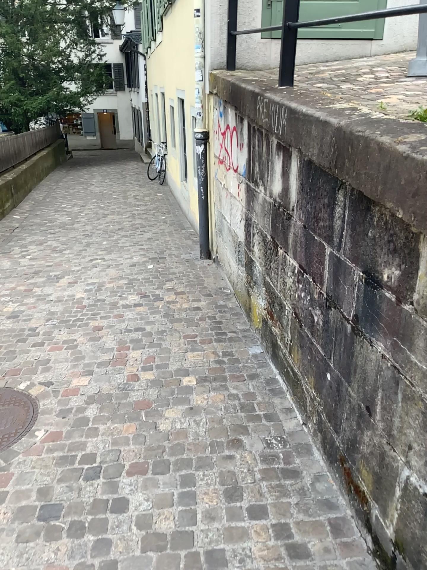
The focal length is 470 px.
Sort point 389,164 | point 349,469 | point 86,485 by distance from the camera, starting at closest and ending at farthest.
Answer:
1. point 389,164
2. point 349,469
3. point 86,485

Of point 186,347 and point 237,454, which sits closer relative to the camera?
point 237,454

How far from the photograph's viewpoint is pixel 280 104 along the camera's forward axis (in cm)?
221

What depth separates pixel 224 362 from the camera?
3.05 m

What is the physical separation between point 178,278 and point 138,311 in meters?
0.83

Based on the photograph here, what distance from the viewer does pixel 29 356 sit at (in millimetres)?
3271

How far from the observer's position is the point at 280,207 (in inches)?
99.5

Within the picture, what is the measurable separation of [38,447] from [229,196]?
8.32 ft

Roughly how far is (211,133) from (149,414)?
284cm

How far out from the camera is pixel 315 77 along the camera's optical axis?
3.37m

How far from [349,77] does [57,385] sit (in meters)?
2.81

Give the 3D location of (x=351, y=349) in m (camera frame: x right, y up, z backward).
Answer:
(0.52, -0.26, -1.77)

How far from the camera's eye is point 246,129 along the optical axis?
322cm

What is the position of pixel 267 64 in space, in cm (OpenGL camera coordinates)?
(50, 197, -437)

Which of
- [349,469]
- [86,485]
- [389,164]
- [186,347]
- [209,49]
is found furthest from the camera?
[209,49]

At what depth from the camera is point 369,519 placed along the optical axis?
1.69 meters

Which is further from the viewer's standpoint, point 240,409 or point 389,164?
point 240,409

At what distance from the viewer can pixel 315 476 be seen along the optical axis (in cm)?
206

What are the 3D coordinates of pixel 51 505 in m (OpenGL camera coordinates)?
(-0.67, -0.94, -1.96)

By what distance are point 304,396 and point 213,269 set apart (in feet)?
8.67

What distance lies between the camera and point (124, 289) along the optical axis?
4.40m

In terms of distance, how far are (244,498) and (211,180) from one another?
3.28m

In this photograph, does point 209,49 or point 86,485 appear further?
point 209,49
